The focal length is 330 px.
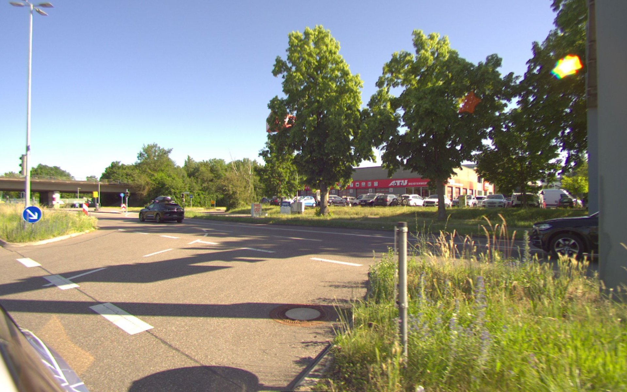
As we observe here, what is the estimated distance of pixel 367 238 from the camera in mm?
14660

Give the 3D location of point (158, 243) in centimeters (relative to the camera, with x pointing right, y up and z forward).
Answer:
(-541, -172, 1176)

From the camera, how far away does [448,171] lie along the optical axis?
71.0ft

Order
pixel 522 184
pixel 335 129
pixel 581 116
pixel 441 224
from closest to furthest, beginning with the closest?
pixel 581 116, pixel 441 224, pixel 335 129, pixel 522 184

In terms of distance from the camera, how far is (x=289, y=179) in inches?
1594

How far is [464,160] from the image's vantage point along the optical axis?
21118 millimetres

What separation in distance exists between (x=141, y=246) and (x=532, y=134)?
76.3 ft

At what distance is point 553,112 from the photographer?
16.8 m

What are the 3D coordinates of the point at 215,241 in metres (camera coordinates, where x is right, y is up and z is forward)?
(-3.68, -1.78, 12.86)

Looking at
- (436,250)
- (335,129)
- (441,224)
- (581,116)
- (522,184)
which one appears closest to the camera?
(436,250)

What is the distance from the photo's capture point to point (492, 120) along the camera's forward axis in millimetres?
21717

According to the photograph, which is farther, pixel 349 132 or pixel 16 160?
pixel 349 132

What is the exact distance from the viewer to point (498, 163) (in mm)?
24589

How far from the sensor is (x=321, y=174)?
2799 centimetres

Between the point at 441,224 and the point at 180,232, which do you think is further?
the point at 441,224

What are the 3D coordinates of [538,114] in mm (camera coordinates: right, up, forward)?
(12170, 4143, 17272)

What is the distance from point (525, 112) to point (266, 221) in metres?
19.3

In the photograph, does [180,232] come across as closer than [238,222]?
Yes

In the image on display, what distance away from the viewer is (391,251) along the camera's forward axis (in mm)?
10508

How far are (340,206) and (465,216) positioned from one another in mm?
14679

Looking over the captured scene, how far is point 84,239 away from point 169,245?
420cm

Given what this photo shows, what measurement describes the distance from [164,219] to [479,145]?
22.6 metres

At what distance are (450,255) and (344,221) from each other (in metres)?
16.1
